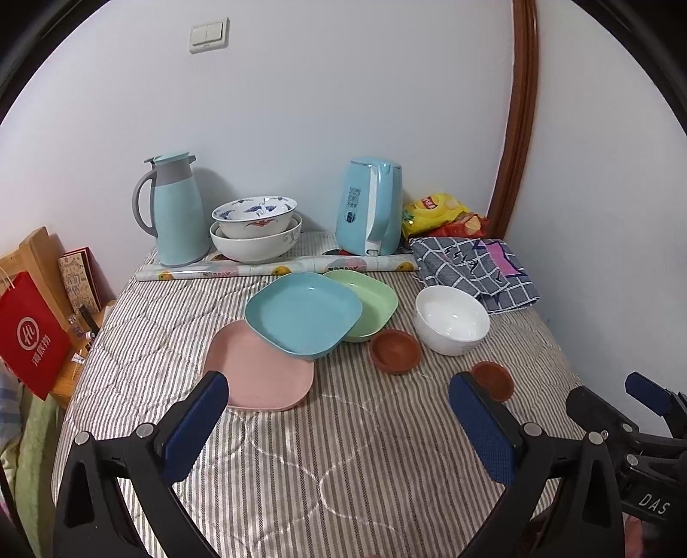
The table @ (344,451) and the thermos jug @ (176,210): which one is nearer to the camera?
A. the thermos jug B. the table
B
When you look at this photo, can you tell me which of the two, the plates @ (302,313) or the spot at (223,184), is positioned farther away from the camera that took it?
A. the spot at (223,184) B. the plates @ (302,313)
A
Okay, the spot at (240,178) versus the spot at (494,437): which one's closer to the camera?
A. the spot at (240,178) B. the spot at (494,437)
B
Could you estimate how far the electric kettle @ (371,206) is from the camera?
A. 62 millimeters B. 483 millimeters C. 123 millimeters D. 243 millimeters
B
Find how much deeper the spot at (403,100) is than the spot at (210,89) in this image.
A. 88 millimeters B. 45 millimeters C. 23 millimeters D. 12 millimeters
A
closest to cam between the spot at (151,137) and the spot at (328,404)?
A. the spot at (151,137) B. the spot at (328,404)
B
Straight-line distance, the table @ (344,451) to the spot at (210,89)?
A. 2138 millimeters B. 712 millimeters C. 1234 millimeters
B
